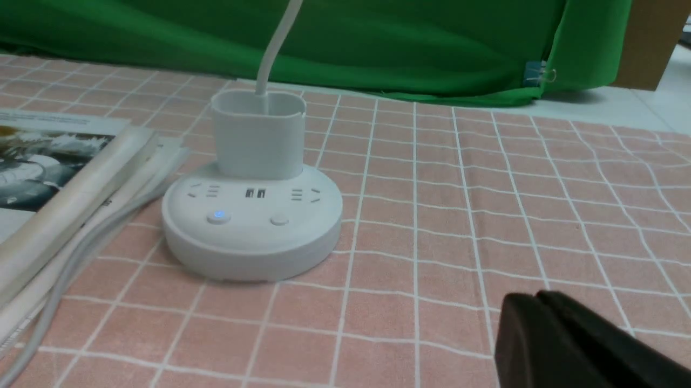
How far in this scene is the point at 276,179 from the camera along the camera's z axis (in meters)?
0.391

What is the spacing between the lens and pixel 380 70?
0.656m

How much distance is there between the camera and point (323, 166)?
1.565 ft

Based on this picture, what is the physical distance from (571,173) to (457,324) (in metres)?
0.259

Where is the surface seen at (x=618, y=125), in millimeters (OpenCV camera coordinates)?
(329, -97, 616)

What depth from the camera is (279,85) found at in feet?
2.131

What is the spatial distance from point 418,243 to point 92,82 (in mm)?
463

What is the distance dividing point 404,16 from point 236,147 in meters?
0.340

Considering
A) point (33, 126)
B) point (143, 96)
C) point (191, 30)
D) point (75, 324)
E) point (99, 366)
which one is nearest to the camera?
point (99, 366)

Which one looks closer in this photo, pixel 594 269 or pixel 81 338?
pixel 81 338

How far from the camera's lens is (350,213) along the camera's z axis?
0.413 m

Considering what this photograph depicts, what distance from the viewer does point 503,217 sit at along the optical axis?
16.88 inches

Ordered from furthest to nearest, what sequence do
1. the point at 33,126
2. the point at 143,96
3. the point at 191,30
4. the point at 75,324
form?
the point at 191,30, the point at 143,96, the point at 33,126, the point at 75,324

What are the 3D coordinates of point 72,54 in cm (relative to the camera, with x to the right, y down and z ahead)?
(-37.6, -19.7, 65.2)

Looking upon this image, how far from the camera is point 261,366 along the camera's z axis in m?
0.283

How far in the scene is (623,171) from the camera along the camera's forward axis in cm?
51.4

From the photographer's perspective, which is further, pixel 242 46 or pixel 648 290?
pixel 242 46

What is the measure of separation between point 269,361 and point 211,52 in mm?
477

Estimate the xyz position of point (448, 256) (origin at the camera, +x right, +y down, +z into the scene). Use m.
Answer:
(0.072, 0.042, 0.379)

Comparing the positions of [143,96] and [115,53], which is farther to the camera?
[115,53]

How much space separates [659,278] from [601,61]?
1.137ft

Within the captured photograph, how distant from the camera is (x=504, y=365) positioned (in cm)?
10.6

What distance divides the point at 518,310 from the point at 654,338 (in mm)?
290
